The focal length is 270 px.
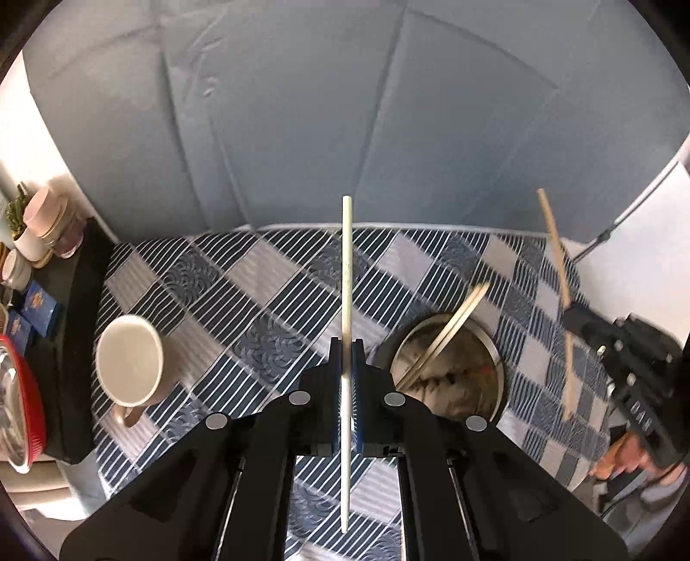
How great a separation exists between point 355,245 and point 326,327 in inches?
5.19

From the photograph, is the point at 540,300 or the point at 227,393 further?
the point at 540,300

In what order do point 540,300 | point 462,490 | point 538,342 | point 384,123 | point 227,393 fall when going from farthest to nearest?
1. point 540,300
2. point 538,342
3. point 227,393
4. point 384,123
5. point 462,490

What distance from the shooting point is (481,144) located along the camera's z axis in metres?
0.26

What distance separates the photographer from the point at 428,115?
22.6cm

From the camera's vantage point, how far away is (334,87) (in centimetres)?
19.3

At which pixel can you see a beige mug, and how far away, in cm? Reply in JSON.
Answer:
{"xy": [130, 363], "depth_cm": 22.2}

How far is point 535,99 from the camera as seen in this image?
18.9 centimetres

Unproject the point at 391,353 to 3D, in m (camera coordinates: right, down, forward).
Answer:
(0.031, 0.047, 0.167)

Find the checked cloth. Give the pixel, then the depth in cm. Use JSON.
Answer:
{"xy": [259, 311], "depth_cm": 32.4}

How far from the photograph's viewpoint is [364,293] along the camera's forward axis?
0.36 metres

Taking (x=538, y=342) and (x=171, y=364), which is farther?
(x=538, y=342)

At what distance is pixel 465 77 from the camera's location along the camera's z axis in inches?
7.12

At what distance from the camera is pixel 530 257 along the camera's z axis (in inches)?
18.29

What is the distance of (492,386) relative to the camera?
0.18m

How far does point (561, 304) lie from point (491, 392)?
17.48 inches

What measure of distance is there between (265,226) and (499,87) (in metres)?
0.35

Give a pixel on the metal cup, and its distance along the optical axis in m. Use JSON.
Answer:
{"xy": [449, 367], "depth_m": 0.203}

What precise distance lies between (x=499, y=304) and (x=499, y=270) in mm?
71

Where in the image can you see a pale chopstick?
(346,276)

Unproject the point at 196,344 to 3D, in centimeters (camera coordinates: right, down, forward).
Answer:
(-18.3, 7.9, 28.8)
